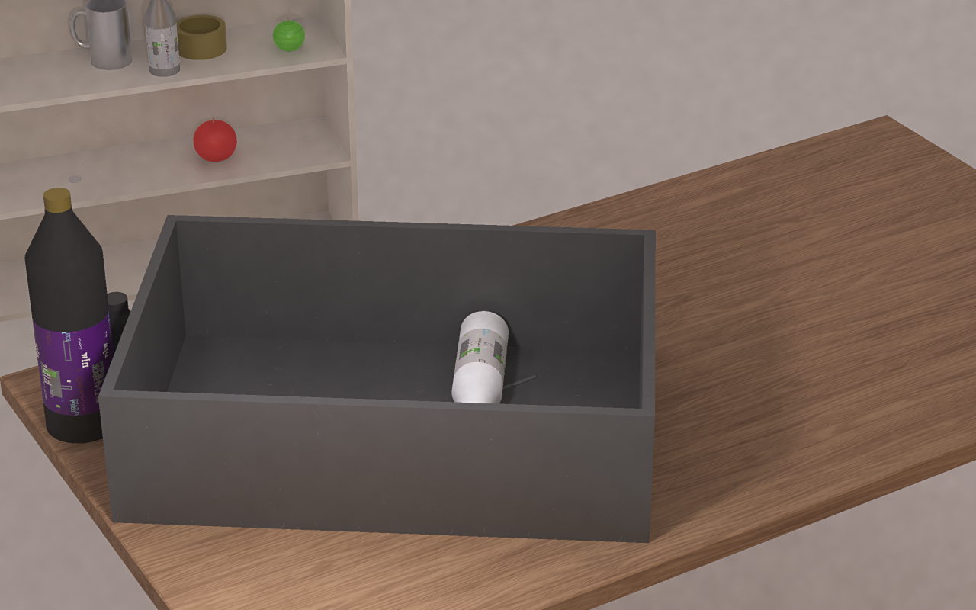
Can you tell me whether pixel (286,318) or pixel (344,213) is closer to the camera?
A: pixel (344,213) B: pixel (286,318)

B

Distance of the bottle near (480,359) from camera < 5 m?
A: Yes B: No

A

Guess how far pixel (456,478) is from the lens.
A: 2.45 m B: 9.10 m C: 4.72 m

A

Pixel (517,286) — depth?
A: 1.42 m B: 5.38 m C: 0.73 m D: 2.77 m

D

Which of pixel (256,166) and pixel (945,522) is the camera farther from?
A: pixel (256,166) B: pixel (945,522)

A

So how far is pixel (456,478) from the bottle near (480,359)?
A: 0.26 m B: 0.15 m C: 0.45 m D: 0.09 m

A

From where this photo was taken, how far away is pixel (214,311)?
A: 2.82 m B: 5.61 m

A

